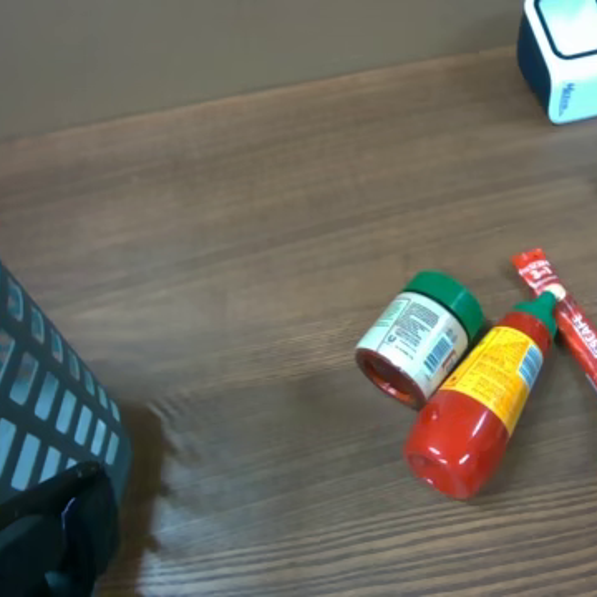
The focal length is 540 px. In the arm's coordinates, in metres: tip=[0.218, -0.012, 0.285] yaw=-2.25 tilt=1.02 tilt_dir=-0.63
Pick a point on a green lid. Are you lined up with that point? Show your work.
Green lid: pixel (433, 284)
Going straight down, the gripper lands: below the image
Gap right in the image ≈ 0.026 m
Gap up in the image ≈ 0.201 m
Image right, in the arm's axes = (cos(yaw), sin(yaw)) = (cos(-2.25), sin(-2.25)) = (-0.628, -0.778)
Image up, in the arm's axes = (-sin(yaw), cos(yaw)) = (0.778, -0.628)
Move = gap right × image right + gap up × image up = 0.026 × (-0.628, -0.778) + 0.201 × (0.778, -0.628) = (0.140, -0.146) m
Target = tip + move = (0.218, -0.012) + (0.140, -0.146) = (0.358, -0.158) m
Distance to move = √(0.140² + (-0.146)²) = 0.202 m
Lined up (within 0.02 m)? 0.202 ≥ 0.02, so no
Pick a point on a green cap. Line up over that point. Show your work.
Green cap: pixel (536, 307)
Going straight down, the gripper lands: below the image
Gap right in the image ≈ 0.106 m
Gap up in the image ≈ 0.197 m
Image right, in the arm's axes = (cos(yaw), sin(yaw)) = (cos(-2.25), sin(-2.25)) = (-0.628, -0.778)
Image up, in the arm's axes = (-sin(yaw), cos(yaw)) = (0.778, -0.628)
Move = gap right × image right + gap up × image up = 0.106 × (-0.628, -0.778) + 0.197 × (0.778, -0.628) = (0.087, -0.206) m
Target = tip + move = (0.218, -0.012) + (0.087, -0.206) = (0.305, -0.218) m
Distance to move = √(0.087² + (-0.206)²) = 0.224 m
Lined up before the move (within 0.02 m)? 0.224 ≥ 0.02, so no
